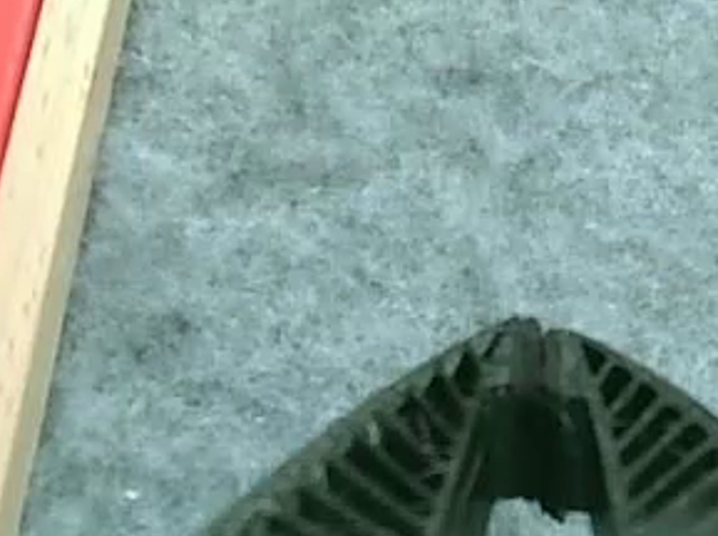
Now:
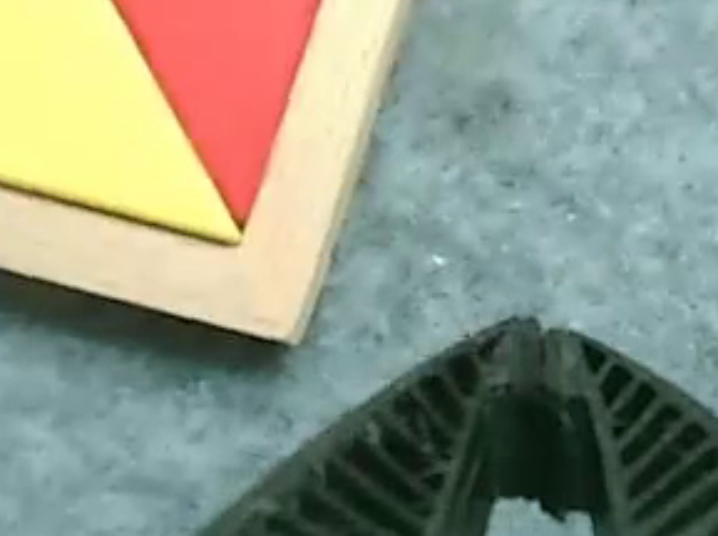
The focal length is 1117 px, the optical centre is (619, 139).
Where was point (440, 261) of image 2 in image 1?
[134, 495]
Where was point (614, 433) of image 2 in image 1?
on the gripper
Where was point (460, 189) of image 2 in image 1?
[148, 418]
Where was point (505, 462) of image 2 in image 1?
on the gripper
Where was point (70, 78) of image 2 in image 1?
out of view
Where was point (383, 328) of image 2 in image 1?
out of view
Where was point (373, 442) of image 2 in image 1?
on the gripper
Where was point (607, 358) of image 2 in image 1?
on the gripper
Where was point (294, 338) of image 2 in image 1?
out of view
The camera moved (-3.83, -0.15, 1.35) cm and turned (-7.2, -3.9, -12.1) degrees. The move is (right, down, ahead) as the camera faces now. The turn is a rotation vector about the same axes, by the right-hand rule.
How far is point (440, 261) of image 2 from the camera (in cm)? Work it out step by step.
Same point in image 1: (134, 495)
Lens distortion: small
Corrected for the turn = (134, 495) rotated by (7.2, 3.9, 12.1) degrees = (187, 244)
Disparity in x = 187 - 440 = -253 px
Pixels from centre = 187 - 619 = -432 px
Depth = (focal length * move right - pixels from centre * move ahead) / disparity = (1117 * (-3.83) - (-432) * 1.35) / (-253) = (-4278.11 - (-583.2)) / (-253) = -3694.91 / (-253) = 14.6 cm
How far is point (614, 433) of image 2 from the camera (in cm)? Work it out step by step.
Same point in image 1: it moves with the camera, so can't triangulate
Depth by eye ~ 10.6 cm
